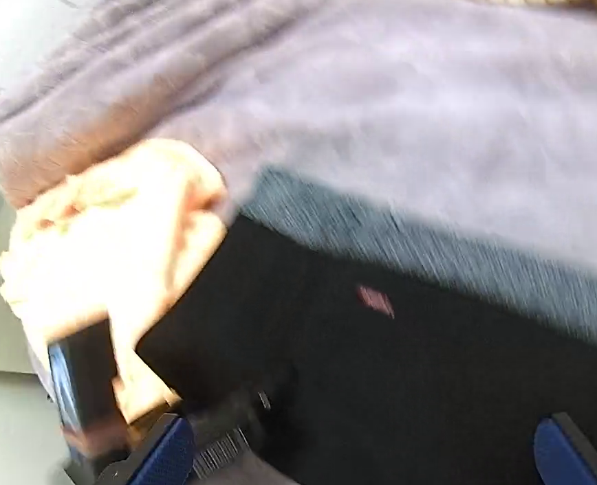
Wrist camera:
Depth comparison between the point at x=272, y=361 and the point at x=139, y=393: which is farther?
the point at x=139, y=393
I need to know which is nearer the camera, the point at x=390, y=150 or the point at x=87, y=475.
the point at x=87, y=475
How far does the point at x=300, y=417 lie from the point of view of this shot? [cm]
27 cm
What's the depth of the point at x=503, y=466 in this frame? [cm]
19 cm
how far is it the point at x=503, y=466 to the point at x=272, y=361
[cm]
17 cm
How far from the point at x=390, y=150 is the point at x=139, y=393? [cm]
30 cm
